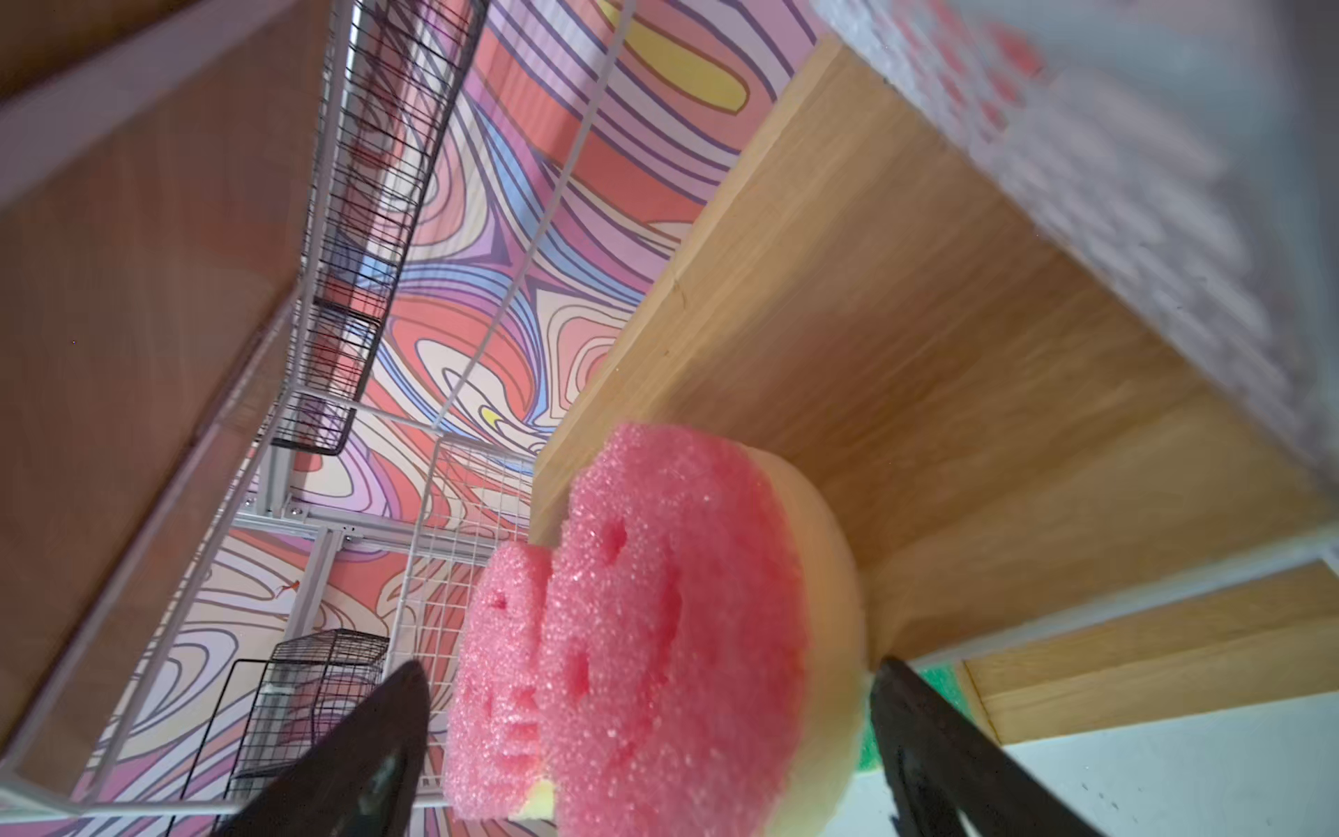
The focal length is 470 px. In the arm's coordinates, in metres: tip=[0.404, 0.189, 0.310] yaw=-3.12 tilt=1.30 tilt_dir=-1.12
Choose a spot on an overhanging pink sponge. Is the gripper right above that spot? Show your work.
Overhanging pink sponge: at (673, 624)
Where the gripper would land: (676, 687)
Gap right in the picture ~ -0.001 m
Gap up in the picture ~ 0.012 m
Picture right, in the arm's axes = (cos(yaw), sin(yaw)) = (cos(-3.12), sin(-3.12)) = (-1.000, -0.022)
Picture up, in the arm's axes = (-sin(yaw), cos(yaw)) = (0.022, -1.000)
Move = gap right * picture right + gap up * picture up = -0.001 * (-1.000, -0.022) + 0.012 * (0.022, -1.000) = (0.001, -0.012) m
Goal = tip + move = (0.404, 0.189) + (0.001, -0.012) = (0.405, 0.177) m
Length of the move = sqrt(0.001**2 + (-0.012)**2) = 0.012 m
Lined up (within 0.02 m)? 0.012 < 0.02, so yes
